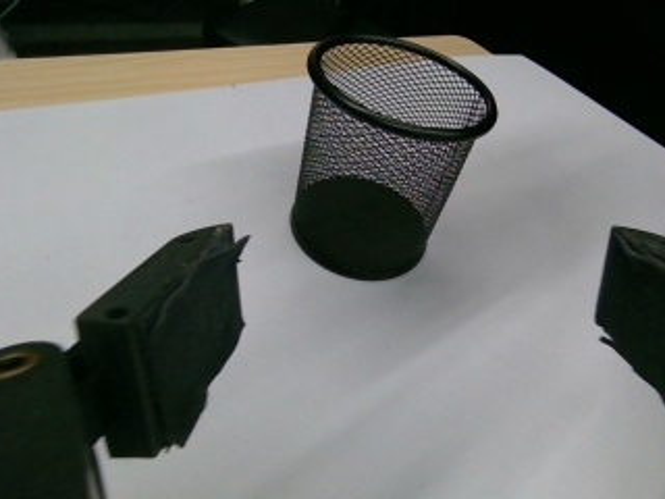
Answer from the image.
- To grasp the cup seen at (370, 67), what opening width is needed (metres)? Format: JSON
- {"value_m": 0.075}
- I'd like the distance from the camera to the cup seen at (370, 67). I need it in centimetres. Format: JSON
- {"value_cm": 24.0}
